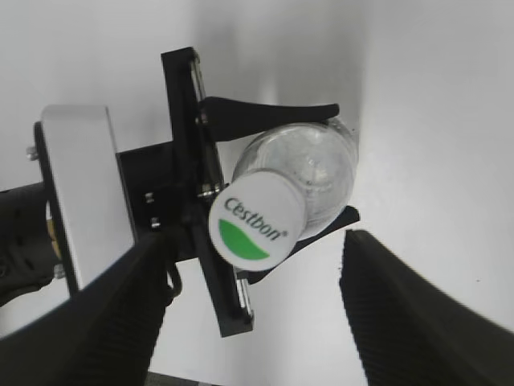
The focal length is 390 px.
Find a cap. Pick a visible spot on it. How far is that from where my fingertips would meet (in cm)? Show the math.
Where the fingertips would meet: at (254, 261), depth ≈ 12.1 cm
Cap: at (254, 227), depth ≈ 13.3 cm
Ahead = object depth − fingertip depth = 13.3 − 12.1 = 1.2 cm
Right of the fingertips ≈ 0.0 cm
Down from the fingertips ≈ -0.9 cm
Total distance = √(ahead² + right² + down²) = √(1.2² + 0.0² + (-0.9)²) = 1.5 cm
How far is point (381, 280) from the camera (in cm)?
8.9
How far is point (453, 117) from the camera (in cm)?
27.4
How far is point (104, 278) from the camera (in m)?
0.090
